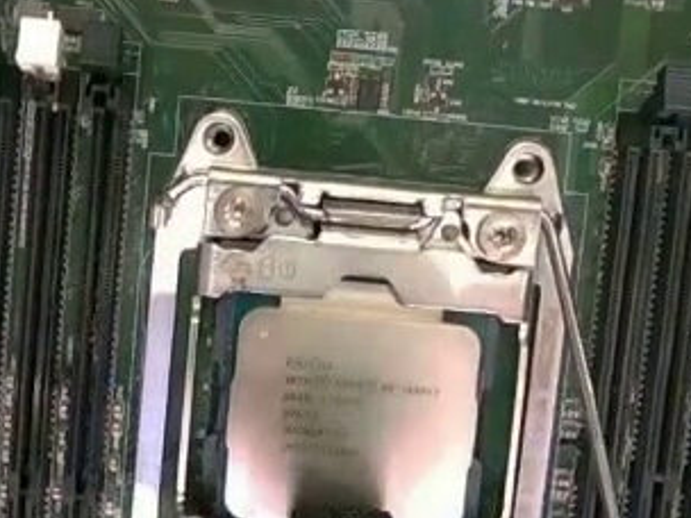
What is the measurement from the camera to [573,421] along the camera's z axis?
0.566 feet

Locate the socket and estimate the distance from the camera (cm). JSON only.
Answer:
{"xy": [169, 400], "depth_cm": 16.6}

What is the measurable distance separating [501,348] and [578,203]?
3.1 cm

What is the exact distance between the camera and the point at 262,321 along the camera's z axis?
0.524 feet

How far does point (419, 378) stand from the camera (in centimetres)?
16.3

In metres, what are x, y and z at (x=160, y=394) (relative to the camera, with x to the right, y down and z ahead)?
(-0.034, 0.025, 0.166)

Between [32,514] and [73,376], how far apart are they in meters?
0.028

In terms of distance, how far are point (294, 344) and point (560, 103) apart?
65 mm

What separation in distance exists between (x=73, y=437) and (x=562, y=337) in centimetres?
9.2

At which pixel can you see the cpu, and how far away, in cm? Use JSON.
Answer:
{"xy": [344, 410], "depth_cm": 16.3}

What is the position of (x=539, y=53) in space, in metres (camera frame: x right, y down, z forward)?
(0.035, -0.038, 0.165)

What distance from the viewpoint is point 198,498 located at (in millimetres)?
167

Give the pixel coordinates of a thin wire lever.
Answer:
(589, 398)

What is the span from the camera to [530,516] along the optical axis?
0.175 m

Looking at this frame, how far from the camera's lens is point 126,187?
0.530ft

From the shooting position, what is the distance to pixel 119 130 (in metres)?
0.160

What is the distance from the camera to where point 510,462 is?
17.1cm
